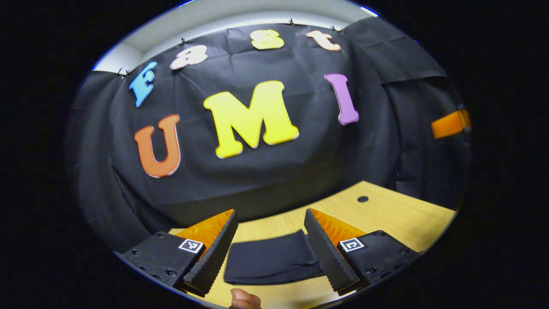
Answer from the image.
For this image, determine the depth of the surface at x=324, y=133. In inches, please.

18.3in.

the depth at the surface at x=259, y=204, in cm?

It's 45.6cm away.

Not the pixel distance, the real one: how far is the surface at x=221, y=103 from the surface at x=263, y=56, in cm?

Best guess: 27.5cm.

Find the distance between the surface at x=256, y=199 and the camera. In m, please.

I'd estimate 0.450m.

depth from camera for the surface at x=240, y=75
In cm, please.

Roughly 39.8cm.

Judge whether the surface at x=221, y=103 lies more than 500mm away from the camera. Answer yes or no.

no

